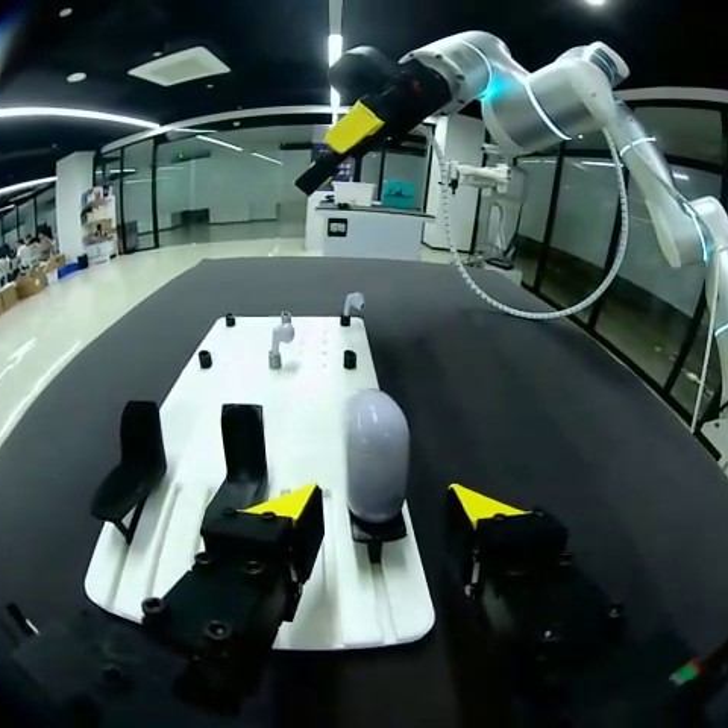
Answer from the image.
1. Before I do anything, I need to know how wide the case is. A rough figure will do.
~2 centimetres
